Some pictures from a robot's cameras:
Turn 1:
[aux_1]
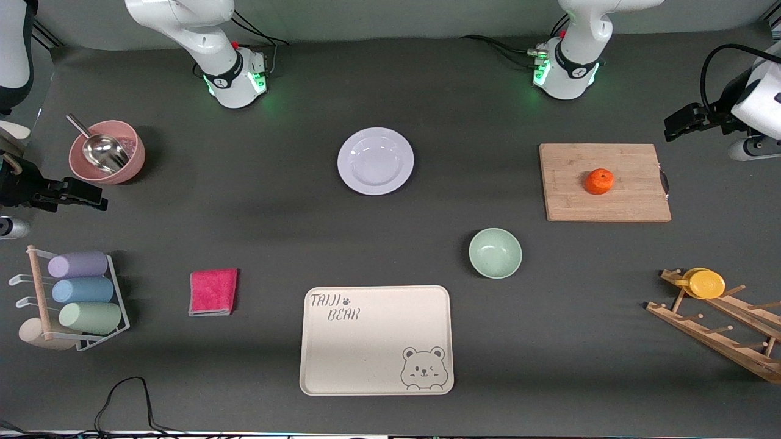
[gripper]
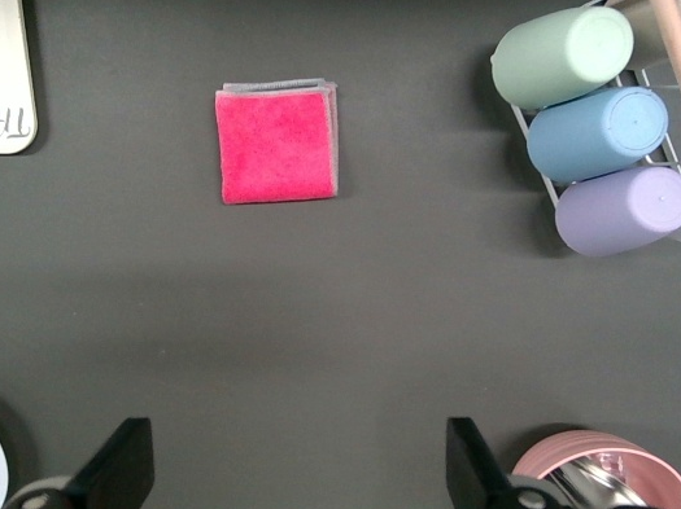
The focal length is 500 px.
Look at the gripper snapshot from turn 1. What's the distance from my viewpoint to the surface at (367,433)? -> 61.0 centimetres.
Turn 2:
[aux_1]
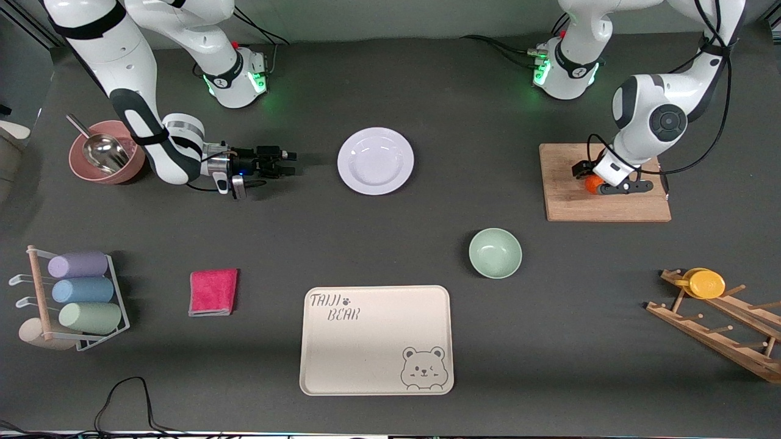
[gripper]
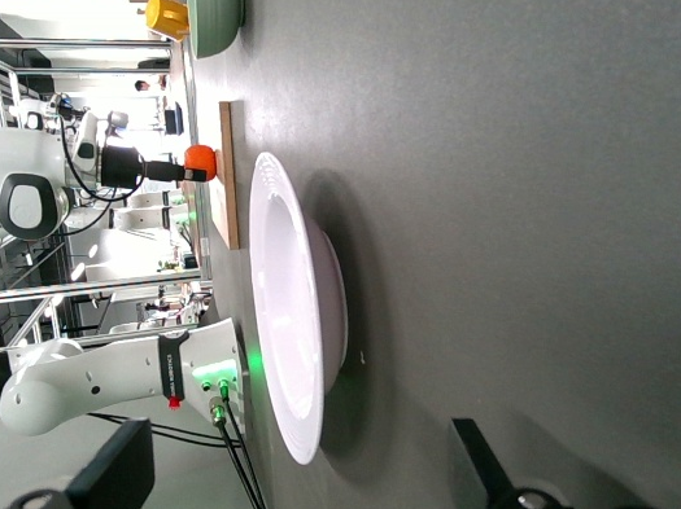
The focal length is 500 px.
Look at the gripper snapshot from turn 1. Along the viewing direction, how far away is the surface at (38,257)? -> 55.5 centimetres.
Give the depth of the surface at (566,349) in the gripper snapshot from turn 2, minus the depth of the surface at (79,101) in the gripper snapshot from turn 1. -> -37.6 centimetres.
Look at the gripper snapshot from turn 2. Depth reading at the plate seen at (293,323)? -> 40.5 centimetres.
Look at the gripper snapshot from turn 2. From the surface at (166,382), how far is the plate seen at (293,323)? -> 56.8 centimetres.
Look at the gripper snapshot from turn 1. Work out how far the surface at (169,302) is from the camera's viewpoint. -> 57.0 centimetres.
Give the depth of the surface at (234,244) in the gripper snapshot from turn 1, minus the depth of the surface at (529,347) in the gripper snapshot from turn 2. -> 39.8 centimetres.
